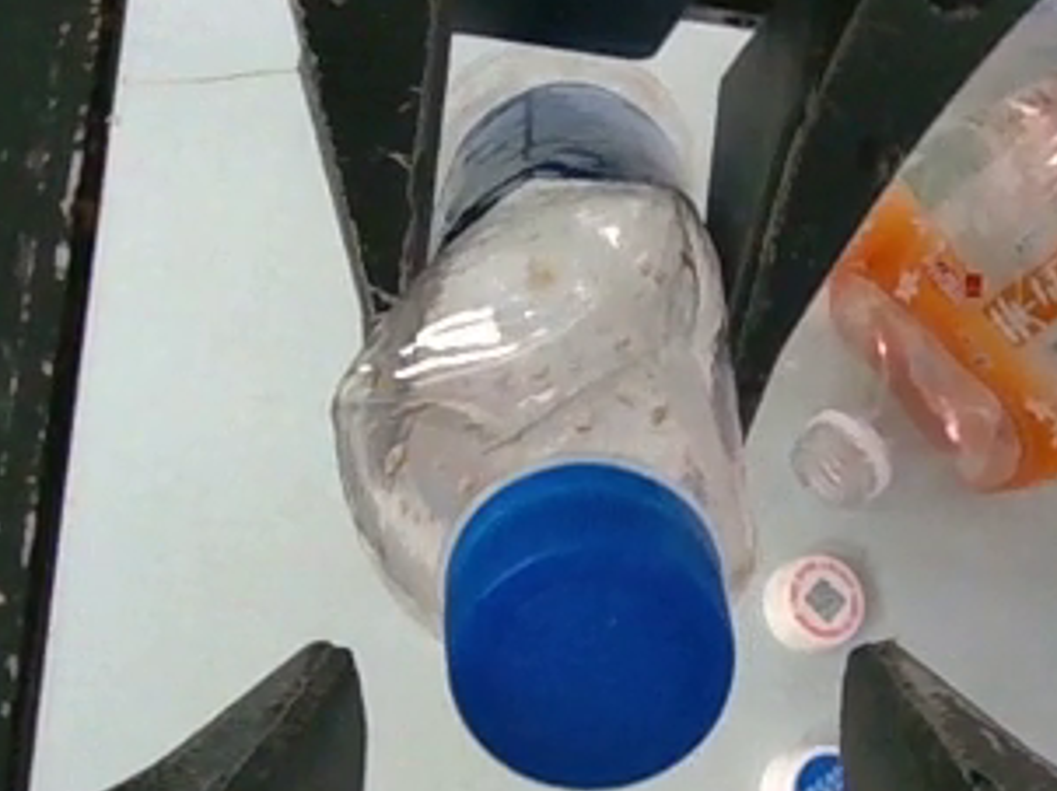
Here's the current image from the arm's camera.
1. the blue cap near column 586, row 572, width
about 0.028 m
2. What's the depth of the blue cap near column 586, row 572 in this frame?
about 0.146 m
